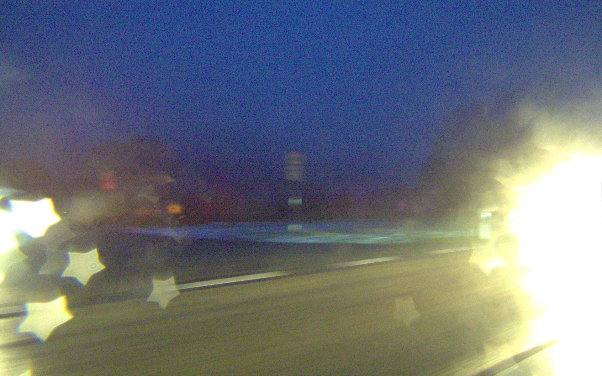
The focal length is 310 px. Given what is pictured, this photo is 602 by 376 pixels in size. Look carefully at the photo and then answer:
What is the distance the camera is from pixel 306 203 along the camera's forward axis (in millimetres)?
24872

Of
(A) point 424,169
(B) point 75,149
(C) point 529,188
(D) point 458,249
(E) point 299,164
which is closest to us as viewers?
(D) point 458,249

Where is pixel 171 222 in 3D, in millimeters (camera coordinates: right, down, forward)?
(-8304, 1945, 19475)

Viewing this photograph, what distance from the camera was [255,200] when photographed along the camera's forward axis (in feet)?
74.5

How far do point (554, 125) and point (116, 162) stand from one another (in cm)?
3964

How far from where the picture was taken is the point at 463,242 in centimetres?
862

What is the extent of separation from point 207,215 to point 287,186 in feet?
31.9

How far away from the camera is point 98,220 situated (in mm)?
21234

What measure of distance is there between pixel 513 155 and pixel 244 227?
1228 inches

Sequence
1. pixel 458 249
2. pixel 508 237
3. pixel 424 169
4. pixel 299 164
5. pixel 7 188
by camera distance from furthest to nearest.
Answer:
pixel 424 169 → pixel 299 164 → pixel 508 237 → pixel 7 188 → pixel 458 249

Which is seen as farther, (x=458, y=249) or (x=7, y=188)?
(x=7, y=188)

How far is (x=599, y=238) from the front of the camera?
30.6 ft

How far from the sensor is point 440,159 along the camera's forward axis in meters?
58.0

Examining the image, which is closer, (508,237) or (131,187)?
(508,237)

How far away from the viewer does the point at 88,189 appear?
21062 millimetres

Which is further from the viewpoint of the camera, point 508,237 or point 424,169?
point 424,169

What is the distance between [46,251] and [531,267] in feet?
39.0

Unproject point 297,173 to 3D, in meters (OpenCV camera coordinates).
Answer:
(-0.25, -0.65, 12.23)

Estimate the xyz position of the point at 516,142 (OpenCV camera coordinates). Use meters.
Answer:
(22.61, -4.87, 32.68)

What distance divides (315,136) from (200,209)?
11.3 m

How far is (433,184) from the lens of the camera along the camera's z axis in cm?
5851

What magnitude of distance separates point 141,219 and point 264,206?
7985 mm

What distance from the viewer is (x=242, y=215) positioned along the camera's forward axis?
67.6 feet
